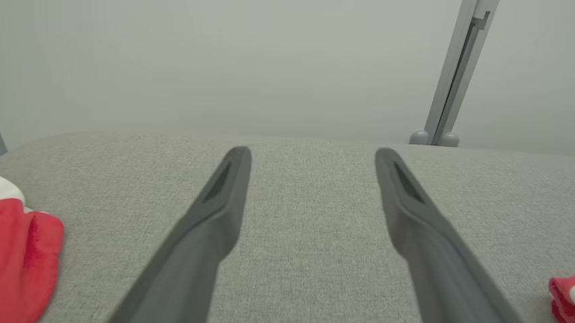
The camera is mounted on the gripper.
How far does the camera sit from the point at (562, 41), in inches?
22.1 inches
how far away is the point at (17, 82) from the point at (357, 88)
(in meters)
0.725 meters
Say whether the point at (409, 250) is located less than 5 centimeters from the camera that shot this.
no
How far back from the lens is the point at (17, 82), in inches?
28.6 inches
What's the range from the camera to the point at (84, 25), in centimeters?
64.1 centimeters
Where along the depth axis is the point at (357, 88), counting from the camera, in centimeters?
66.1 centimeters
